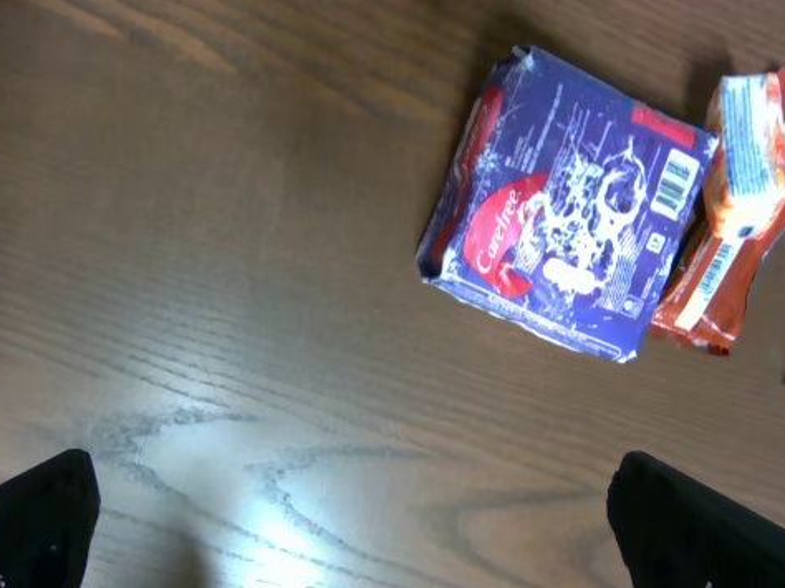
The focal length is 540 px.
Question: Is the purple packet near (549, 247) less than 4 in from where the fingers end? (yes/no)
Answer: No.

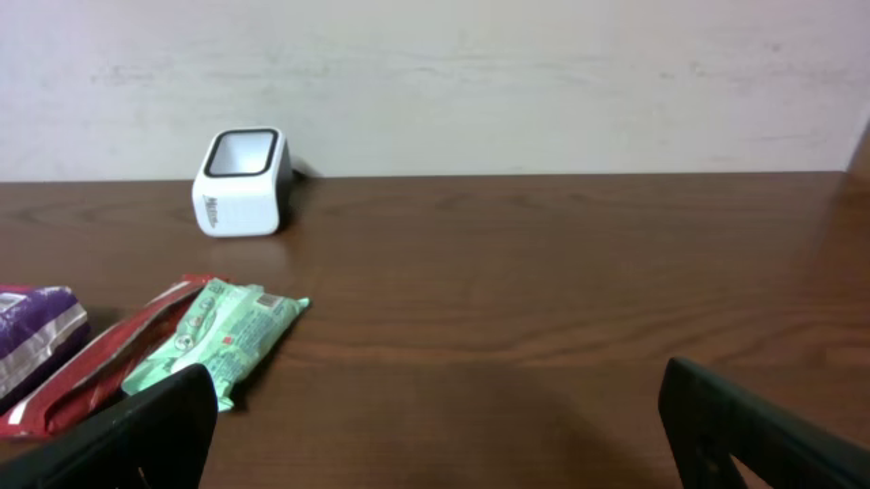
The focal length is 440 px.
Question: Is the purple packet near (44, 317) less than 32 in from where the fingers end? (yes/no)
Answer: Yes.

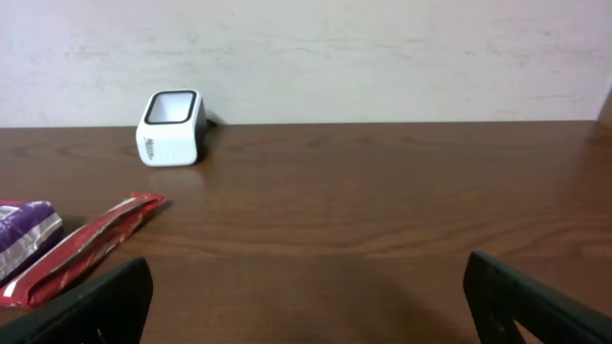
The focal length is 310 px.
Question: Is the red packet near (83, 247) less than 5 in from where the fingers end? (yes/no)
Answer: No.

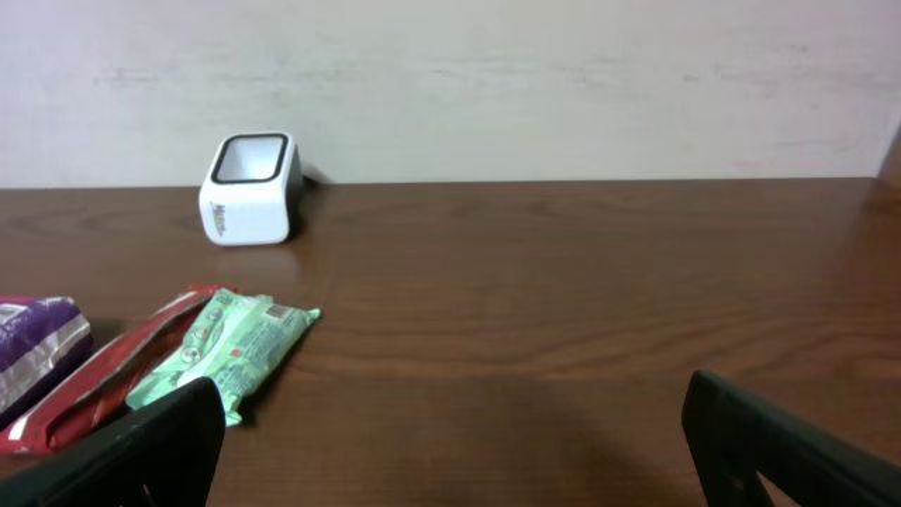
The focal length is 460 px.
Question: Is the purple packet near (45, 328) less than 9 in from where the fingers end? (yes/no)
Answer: No.

